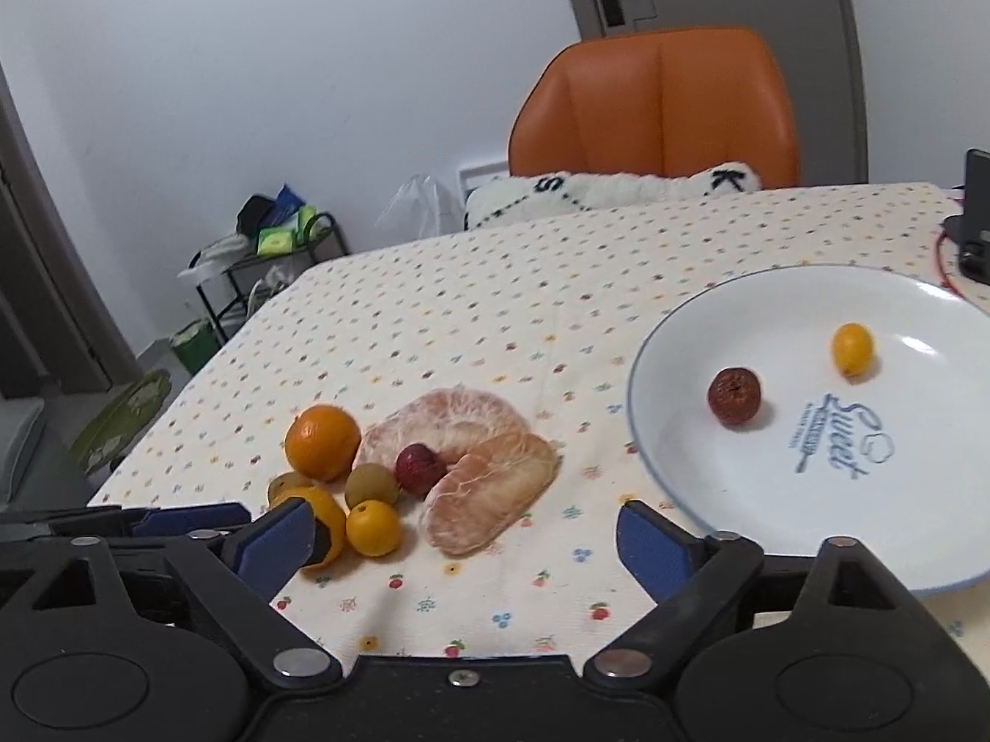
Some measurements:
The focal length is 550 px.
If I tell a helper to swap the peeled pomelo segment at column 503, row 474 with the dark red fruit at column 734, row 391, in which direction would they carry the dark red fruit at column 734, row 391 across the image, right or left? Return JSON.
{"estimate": "left"}

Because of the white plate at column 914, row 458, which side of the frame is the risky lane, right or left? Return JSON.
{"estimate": "right"}

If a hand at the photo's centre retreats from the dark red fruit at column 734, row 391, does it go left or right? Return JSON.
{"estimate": "left"}

